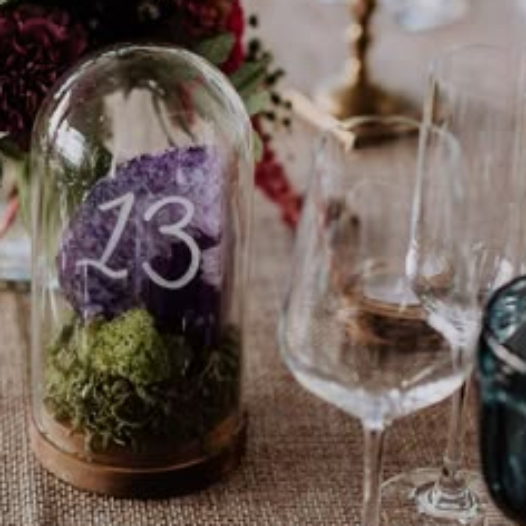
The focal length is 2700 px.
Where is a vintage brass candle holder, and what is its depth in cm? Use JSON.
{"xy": [362, 5], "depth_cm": 143.8}
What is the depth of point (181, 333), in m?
1.148
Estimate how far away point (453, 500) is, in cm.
116.8
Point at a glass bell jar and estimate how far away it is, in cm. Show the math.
Location: (141, 273)
Edges: (132, 495), (145, 45)
Apparent size = sqrt((145 - 132)^2 + (495 - 45)^2) = 450 px
Real size: about 19.2 cm
Distance = focal length * real size / apparent size = 2700 * 19.2 / 450 = 115.2 cm
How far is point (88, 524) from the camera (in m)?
1.143
